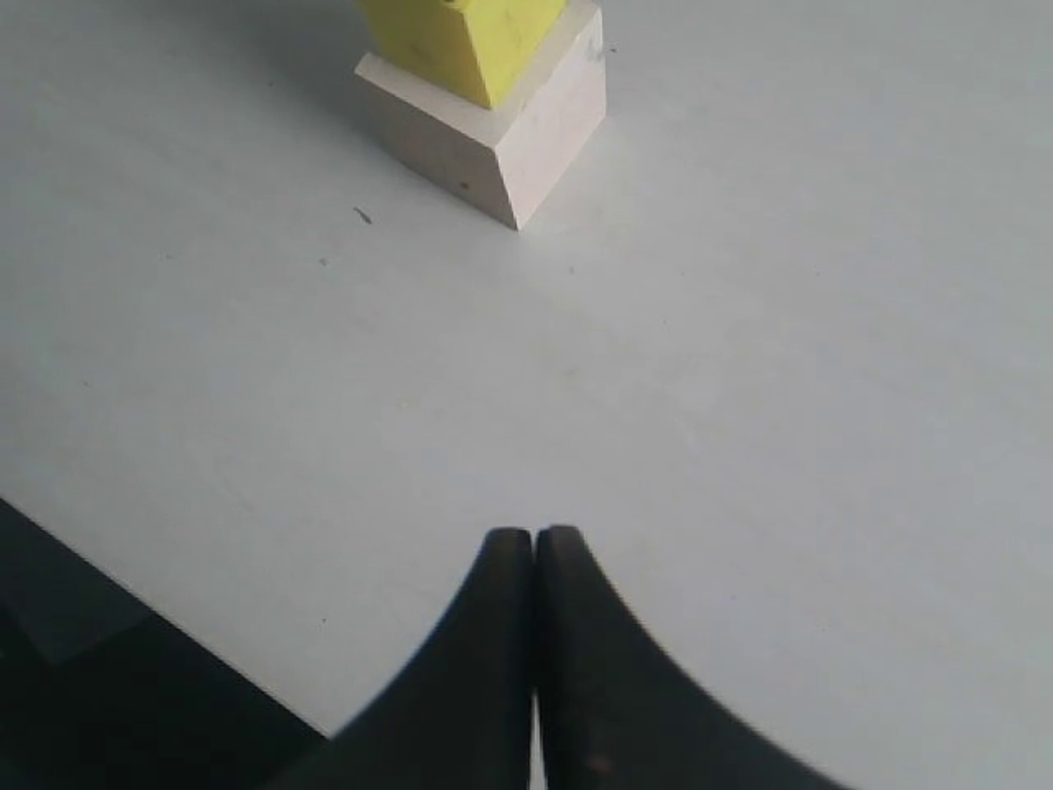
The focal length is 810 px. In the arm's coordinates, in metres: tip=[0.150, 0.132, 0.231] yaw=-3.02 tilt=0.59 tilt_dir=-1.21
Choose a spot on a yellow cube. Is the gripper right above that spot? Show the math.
Yellow cube: pixel (469, 48)
Going straight down, the gripper lands at: (602, 559)
Gap right in the image ≈ -0.044 m
Gap up in the image ≈ 0.188 m
Image right, in the arm's axes = (cos(yaw), sin(yaw)) = (cos(-3.02), sin(-3.02)) = (-0.993, -0.121)
Image up, in the arm's axes = (-sin(yaw), cos(yaw)) = (0.121, -0.993)
Move = gap right × image right + gap up × image up = -0.044 × (-0.993, -0.121) + 0.188 × (0.121, -0.993) = (0.066, -0.181) m
Target = tip + move = (0.150, 0.132) + (0.066, -0.181) = (0.216, -0.049) m
Length of the move = √(0.066² + (-0.181)²) = 0.193 m
Lined up (within 0.02 m)? 0.193 ≥ 0.02, so no
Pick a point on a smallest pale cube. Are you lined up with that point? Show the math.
Smallest pale cube: pixel (499, 157)
Going straight down, the gripper lands at: (602, 559)
Gap right in the image ≈ -0.040 m
Gap up in the image ≈ 0.167 m
Image right, in the arm's axes = (cos(yaw), sin(yaw)) = (cos(-3.02), sin(-3.02)) = (-0.993, -0.121)
Image up, in the arm's axes = (-sin(yaw), cos(yaw)) = (0.121, -0.993)
Move = gap right × image right + gap up × image up = -0.040 × (-0.993, -0.121) + 0.167 × (0.121, -0.993) = (0.060, -0.161) m
Target = tip + move = (0.150, 0.132) + (0.060, -0.161) = (0.210, -0.029) m
Length of the move = √(0.060² + (-0.161)²) = 0.172 m
Lined up (within 0.02 m)? 0.172 ≥ 0.02, so no
